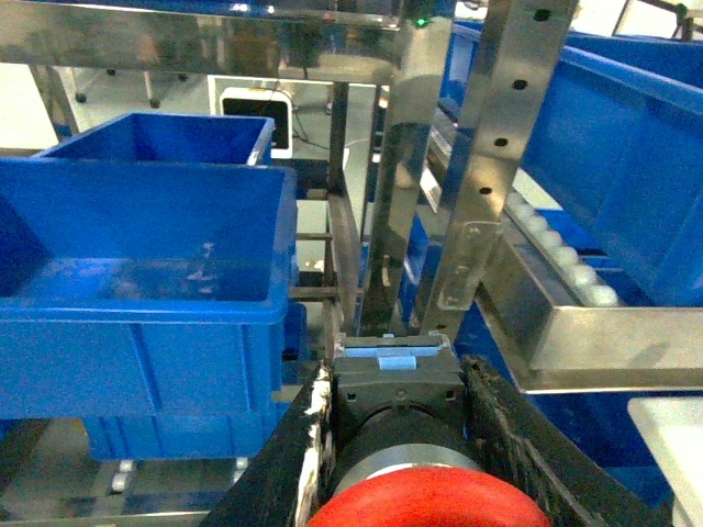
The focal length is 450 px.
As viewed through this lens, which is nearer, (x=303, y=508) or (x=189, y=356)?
(x=303, y=508)

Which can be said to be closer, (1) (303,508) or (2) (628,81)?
(1) (303,508)

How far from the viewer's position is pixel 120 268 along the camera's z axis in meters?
0.726

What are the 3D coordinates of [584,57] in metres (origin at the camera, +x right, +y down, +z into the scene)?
(0.234, -0.228, 0.461)

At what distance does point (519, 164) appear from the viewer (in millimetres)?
389

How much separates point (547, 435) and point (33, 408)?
50.0 centimetres

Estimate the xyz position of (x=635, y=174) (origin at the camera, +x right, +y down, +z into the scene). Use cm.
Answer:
(25.2, -9.3, 40.6)

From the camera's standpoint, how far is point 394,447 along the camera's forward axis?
0.269 feet

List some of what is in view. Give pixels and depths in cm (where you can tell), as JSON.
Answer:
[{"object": "red button", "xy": [428, 497], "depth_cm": 6.1}, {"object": "large blue bin", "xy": [144, 298]}]

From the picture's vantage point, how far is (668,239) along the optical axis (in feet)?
1.201

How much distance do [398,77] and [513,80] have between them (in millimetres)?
94

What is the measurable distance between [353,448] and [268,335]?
33.3 cm

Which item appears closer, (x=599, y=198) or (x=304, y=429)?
(x=304, y=429)

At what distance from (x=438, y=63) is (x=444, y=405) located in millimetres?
354

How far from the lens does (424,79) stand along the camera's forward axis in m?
0.380

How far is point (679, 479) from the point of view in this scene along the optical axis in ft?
1.376

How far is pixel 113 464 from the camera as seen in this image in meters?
0.889

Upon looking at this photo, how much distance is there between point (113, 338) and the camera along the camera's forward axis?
39.0cm
